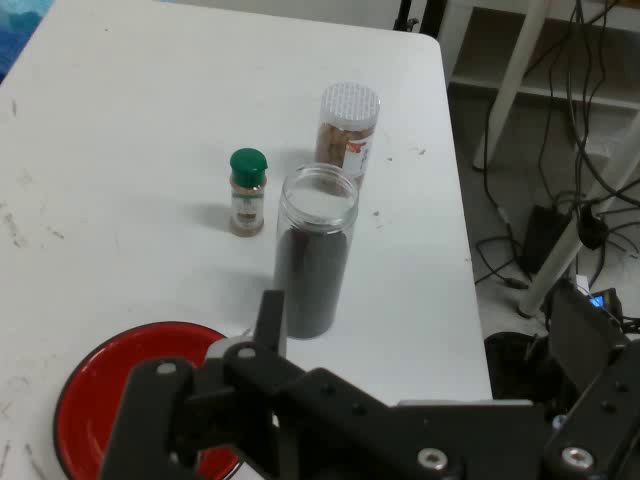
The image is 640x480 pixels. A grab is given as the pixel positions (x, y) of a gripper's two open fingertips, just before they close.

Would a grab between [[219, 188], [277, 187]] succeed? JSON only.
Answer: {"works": true}

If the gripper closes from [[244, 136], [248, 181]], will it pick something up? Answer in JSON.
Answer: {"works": false, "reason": "finger_hits_object"}

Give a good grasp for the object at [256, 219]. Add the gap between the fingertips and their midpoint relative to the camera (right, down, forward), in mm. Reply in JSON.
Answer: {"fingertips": [[219, 180], [277, 182]], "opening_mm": 58, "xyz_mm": [-74, -59, 619]}

